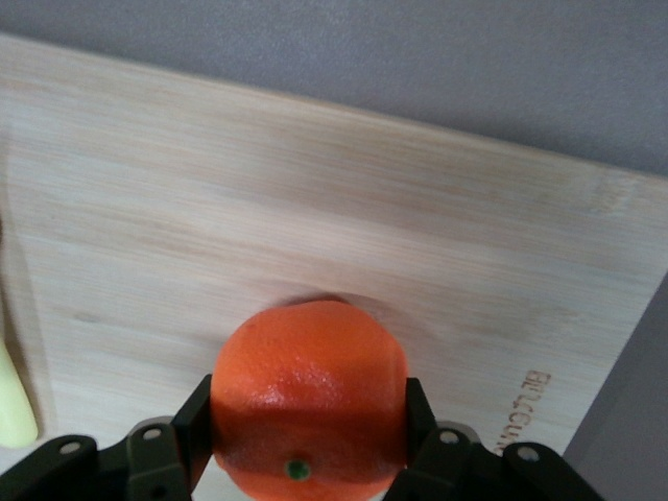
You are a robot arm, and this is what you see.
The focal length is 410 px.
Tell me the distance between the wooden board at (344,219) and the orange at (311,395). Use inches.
2.5 inches
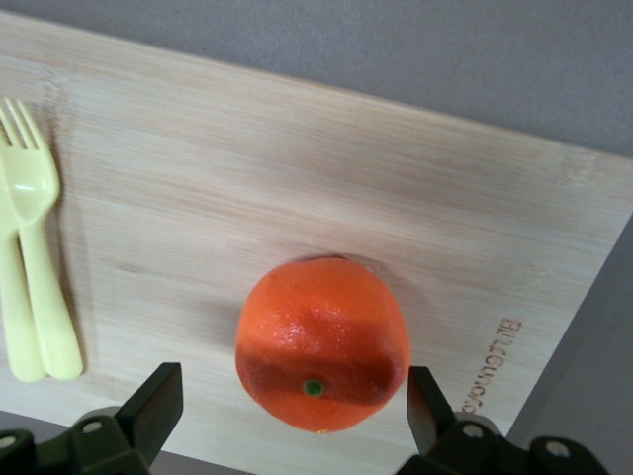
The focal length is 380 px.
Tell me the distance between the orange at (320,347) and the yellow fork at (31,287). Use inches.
6.5 inches
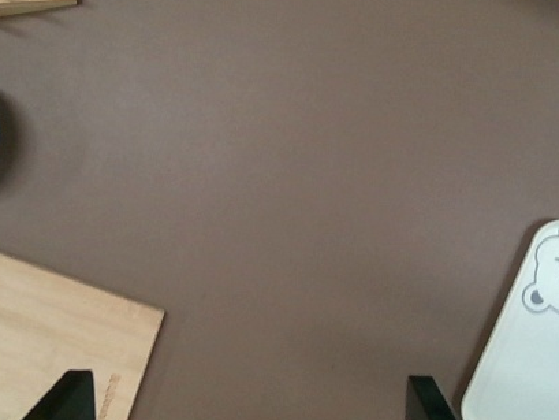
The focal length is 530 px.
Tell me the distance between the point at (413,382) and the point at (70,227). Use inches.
21.0 inches
